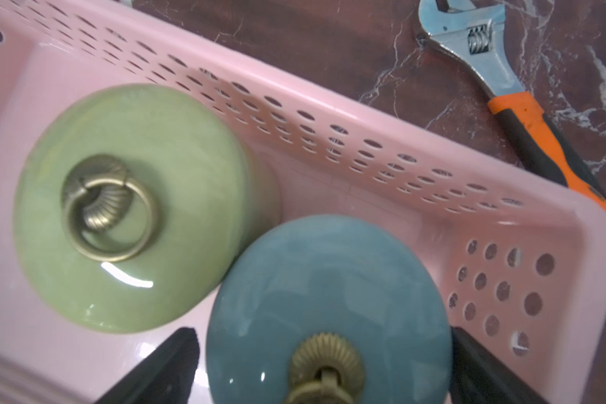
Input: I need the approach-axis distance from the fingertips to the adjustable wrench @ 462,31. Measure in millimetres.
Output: 133 millimetres
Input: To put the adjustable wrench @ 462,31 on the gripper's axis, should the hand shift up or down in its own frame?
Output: up
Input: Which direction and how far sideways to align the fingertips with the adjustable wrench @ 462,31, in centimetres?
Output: 9.2 centimetres right
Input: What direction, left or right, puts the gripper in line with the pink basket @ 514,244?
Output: right
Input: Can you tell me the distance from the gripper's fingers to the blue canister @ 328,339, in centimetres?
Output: 2.5 centimetres
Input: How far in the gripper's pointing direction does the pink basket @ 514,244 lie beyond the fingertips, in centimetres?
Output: 3.4 centimetres
